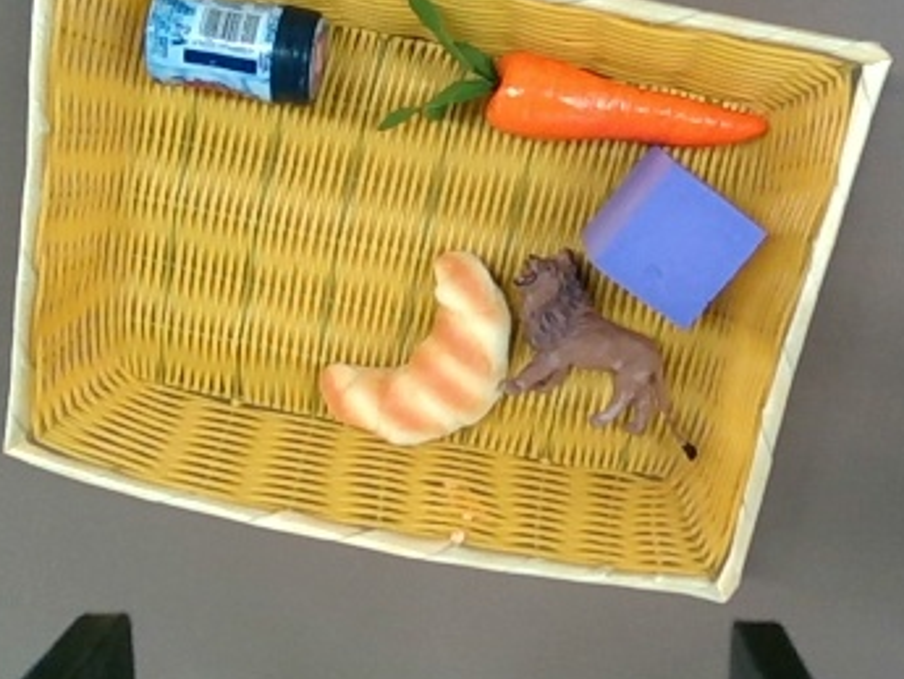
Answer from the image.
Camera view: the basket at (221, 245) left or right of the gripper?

The answer is left.

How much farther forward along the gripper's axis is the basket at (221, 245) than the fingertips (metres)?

It's 0.397 m.

